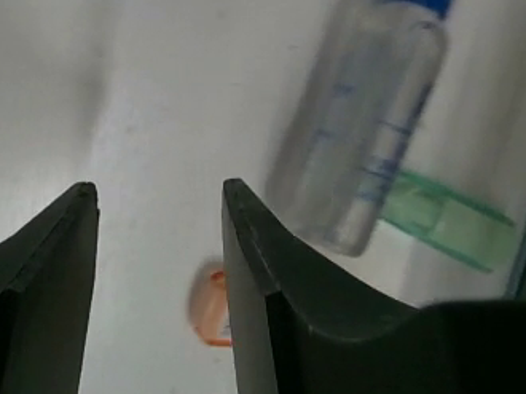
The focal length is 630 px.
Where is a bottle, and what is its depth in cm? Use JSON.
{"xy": [370, 125], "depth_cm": 21.7}
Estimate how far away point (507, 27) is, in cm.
26.4
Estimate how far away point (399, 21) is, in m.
0.22
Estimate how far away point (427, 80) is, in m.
0.22
